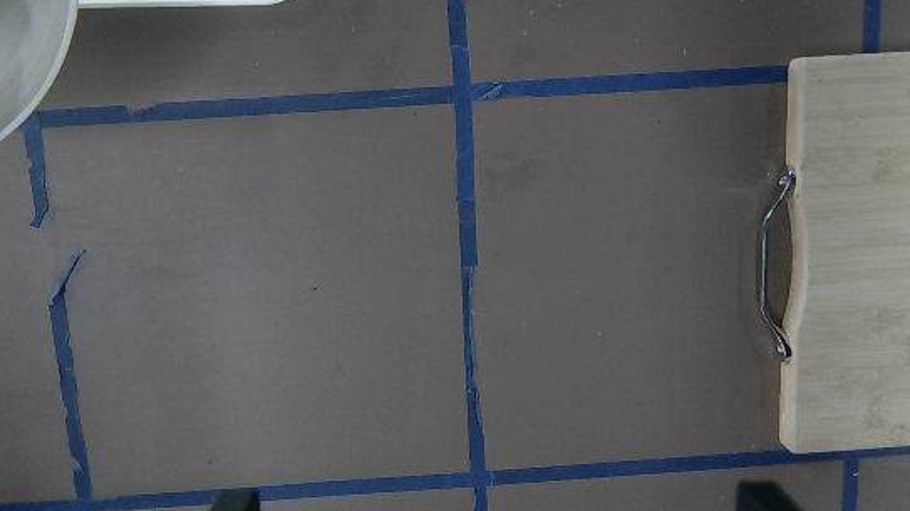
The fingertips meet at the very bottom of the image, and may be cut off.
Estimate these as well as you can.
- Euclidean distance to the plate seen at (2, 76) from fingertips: 28.5 centimeters
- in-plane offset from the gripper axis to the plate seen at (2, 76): 19.6 centimeters to the left, 10.1 centimeters up
